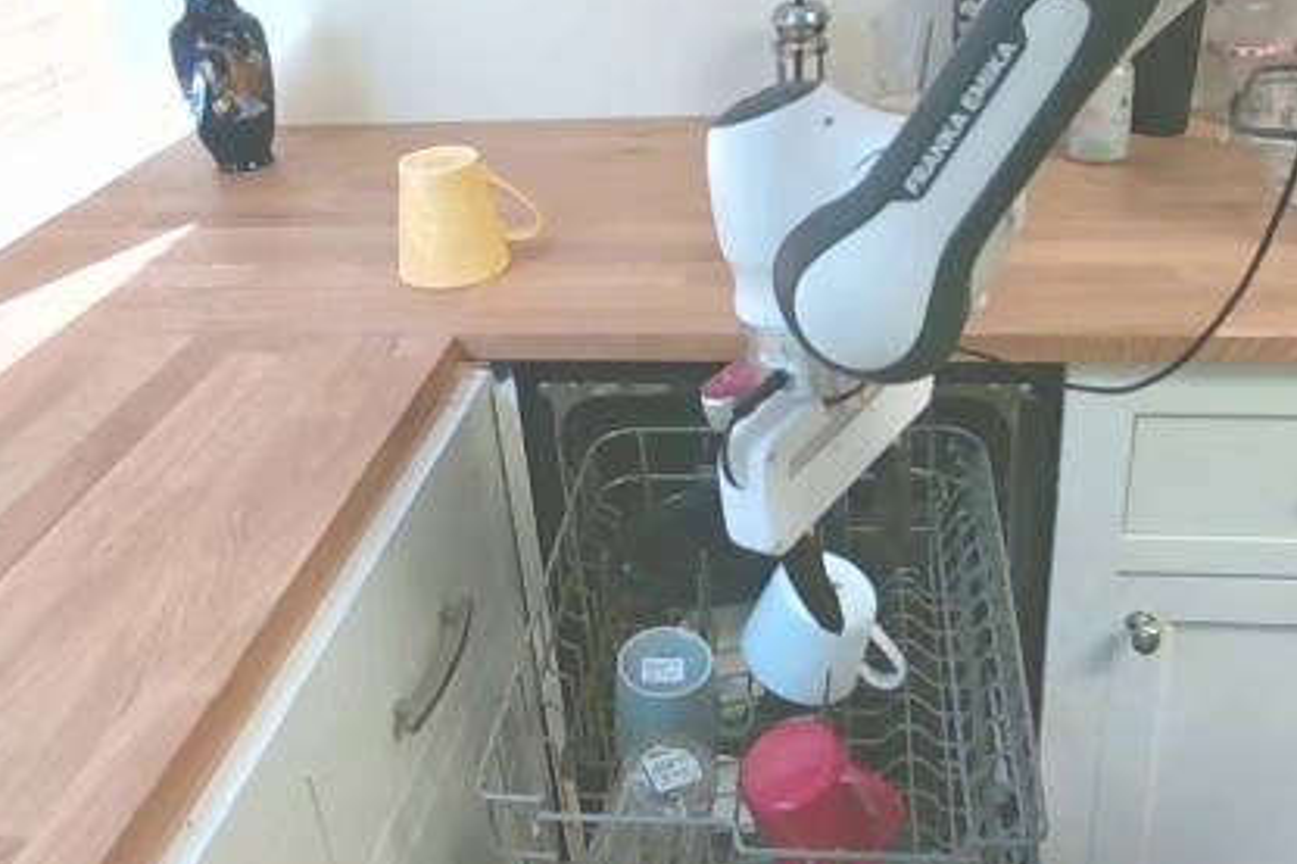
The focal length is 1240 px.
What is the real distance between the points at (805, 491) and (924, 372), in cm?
16.1
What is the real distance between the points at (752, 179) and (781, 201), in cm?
2.0
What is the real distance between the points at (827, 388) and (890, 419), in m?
0.098
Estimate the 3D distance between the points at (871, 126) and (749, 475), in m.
0.212
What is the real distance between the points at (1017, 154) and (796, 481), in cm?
27.2
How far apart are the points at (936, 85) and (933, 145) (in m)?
0.027
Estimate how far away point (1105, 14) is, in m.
0.524
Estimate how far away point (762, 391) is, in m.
0.737
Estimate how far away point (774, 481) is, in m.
0.725
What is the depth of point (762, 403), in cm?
73.4
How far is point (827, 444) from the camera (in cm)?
76.6
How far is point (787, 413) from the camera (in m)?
0.740
